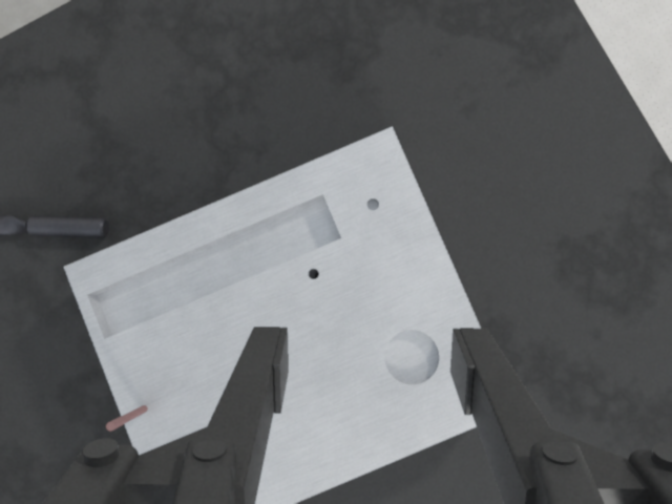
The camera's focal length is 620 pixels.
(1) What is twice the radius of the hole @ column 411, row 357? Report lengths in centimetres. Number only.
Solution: 3
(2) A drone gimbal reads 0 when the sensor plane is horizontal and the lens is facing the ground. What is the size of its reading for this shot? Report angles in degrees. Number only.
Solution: 5
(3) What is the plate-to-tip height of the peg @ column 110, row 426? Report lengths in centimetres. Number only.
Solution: 5
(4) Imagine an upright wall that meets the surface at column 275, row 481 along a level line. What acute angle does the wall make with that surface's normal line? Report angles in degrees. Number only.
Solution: 0
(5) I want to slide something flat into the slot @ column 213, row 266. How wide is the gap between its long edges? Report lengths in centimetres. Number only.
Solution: 3
